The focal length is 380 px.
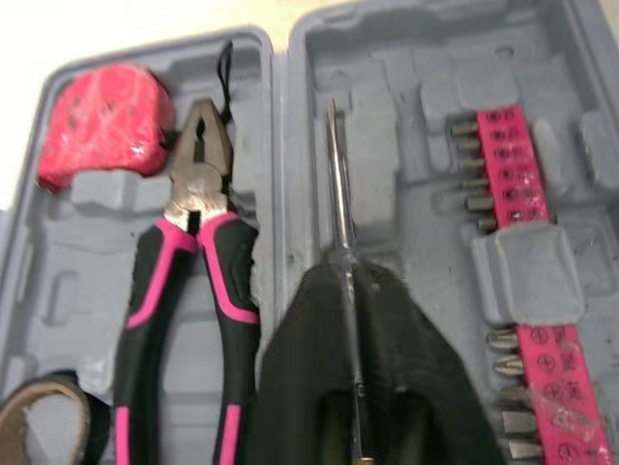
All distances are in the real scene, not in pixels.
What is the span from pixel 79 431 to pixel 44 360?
0.113 ft

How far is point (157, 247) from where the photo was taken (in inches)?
5.77

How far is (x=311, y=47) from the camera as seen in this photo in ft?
0.550

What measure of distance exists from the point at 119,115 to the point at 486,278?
0.168 meters

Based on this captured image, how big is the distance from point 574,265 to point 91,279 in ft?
0.581

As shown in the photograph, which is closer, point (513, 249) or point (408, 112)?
point (513, 249)

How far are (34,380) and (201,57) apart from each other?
15.5 cm

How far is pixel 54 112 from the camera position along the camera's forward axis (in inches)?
7.14

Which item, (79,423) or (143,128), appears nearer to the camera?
(79,423)

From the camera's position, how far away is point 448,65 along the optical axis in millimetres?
159

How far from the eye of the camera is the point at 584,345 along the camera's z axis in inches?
4.67

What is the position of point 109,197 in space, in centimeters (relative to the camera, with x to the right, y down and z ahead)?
(-8.7, -1.6, 16.4)

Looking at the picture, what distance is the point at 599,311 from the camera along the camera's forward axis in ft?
0.395

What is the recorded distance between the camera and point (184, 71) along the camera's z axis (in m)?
0.183

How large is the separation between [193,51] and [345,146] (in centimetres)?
9.4

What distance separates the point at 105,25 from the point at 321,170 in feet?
0.561

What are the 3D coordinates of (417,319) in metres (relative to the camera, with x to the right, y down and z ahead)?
(0.020, 0.016, 0.071)

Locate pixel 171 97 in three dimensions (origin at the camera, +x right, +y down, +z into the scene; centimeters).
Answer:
(-6.7, -6.6, 18.4)

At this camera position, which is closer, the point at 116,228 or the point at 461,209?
the point at 461,209

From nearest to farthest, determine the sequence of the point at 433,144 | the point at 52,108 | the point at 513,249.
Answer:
the point at 513,249 < the point at 433,144 < the point at 52,108

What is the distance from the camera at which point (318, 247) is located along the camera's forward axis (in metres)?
0.134

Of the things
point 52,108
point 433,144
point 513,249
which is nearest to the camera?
point 513,249

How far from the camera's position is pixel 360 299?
0.276 ft
